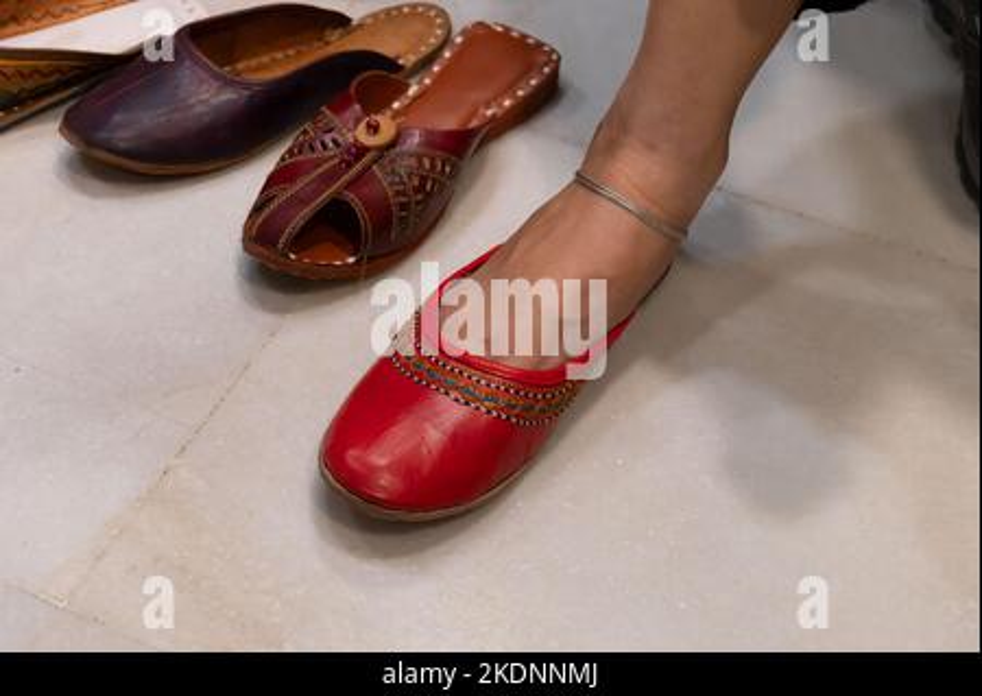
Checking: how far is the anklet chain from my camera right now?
77.6 cm
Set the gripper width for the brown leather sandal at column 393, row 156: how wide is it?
8.8 cm
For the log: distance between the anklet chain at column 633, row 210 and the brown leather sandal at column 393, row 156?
14.5 cm
